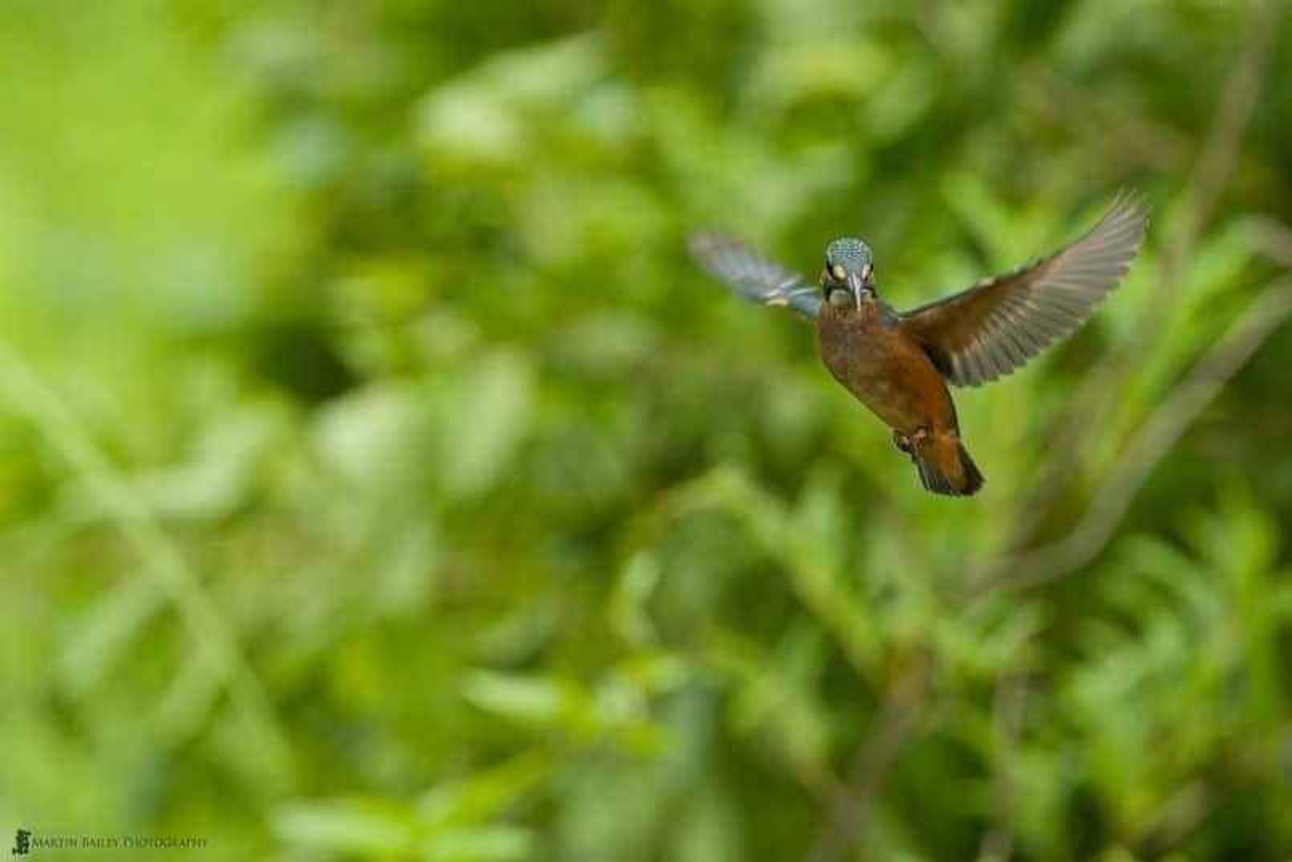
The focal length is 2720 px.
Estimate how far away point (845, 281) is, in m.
1.43
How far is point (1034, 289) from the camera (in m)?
1.49
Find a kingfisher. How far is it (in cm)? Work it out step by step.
Pixel: (934, 328)
Endpoints: (710, 273), (1121, 280)
Apparent size = √((1121 - 710)² + (280 - 273)²) = 411 px
Physical size ≈ 22.5 cm
Depth = focal length · physical size / apparent size = 2720 · 22.5 / 411 = 148.9 cm
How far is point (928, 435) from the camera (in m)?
1.51
